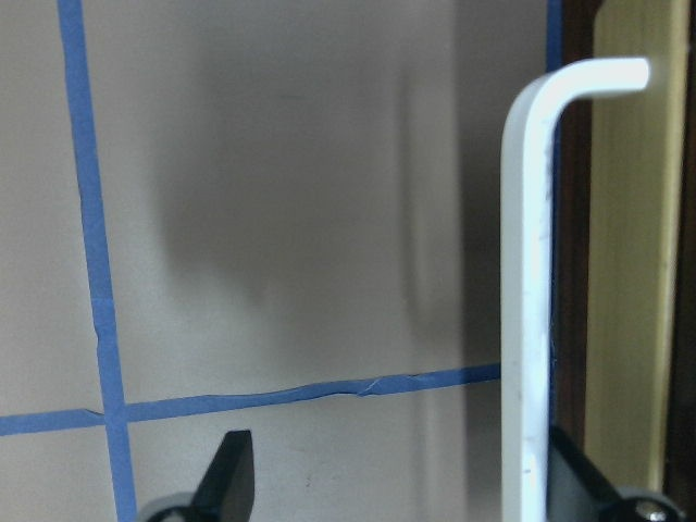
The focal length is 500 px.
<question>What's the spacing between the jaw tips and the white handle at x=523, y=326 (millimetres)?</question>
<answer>Estimated at 64 millimetres.</answer>
